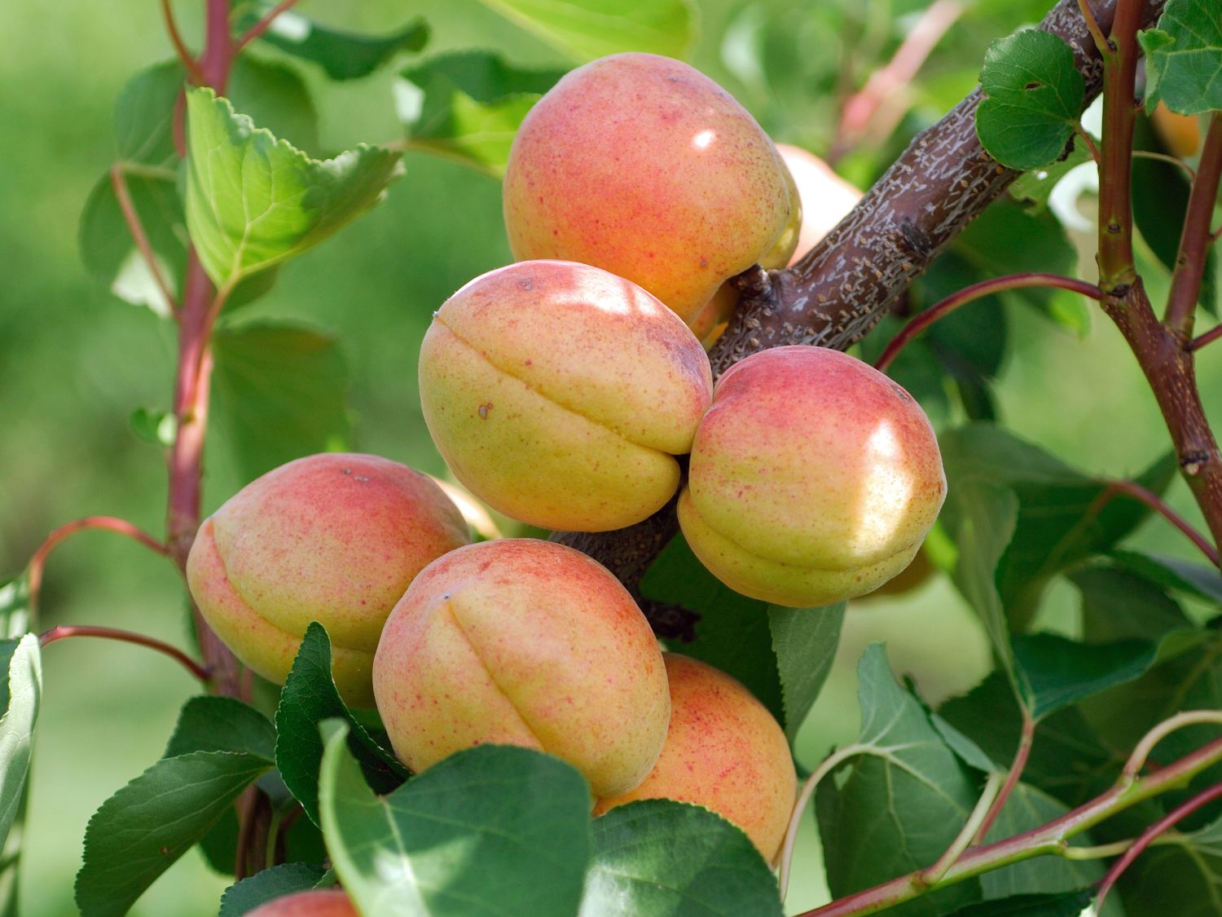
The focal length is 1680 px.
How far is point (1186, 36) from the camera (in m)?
0.277
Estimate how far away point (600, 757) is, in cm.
25.1
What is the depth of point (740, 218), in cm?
29.3
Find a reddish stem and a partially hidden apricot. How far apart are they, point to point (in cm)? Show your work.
Reddish stem: pixel (979, 293), depth ~ 31.0 cm
Partially hidden apricot: pixel (523, 663), depth ~ 24.8 cm
Offset across the image ~ 10.1 cm
Depth offset = 31.0 - 24.8 = 6.2 cm
Total distance = sqrt(offset across the image**2 + depth offset**2) = sqrt(10.1**2 + 6.2**2) = 11.9 cm
